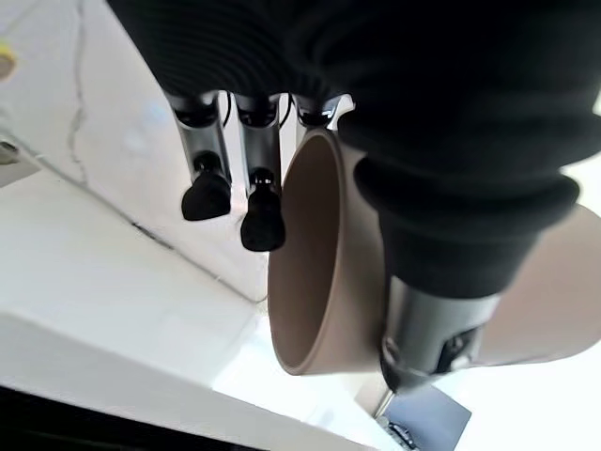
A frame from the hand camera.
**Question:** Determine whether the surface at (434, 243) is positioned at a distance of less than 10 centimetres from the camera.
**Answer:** yep

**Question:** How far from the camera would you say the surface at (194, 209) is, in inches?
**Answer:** 4.8 inches

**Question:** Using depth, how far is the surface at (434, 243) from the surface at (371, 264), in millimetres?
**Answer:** 33 millimetres

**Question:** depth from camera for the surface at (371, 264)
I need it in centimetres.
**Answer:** 9.3 centimetres

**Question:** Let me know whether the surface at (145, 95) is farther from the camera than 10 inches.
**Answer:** yep

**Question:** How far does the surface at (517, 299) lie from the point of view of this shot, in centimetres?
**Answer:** 10.6 centimetres

